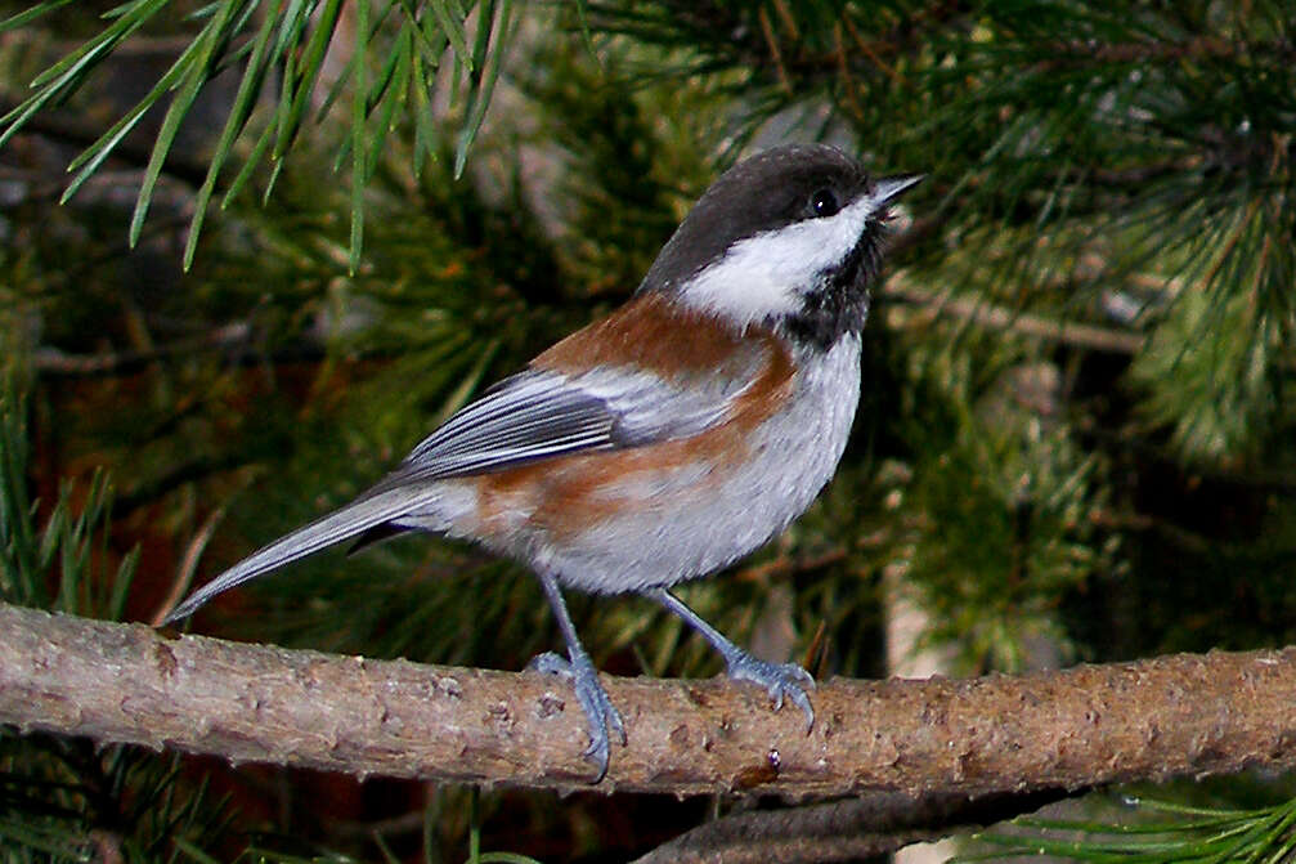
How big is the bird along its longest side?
about 4.3 inches
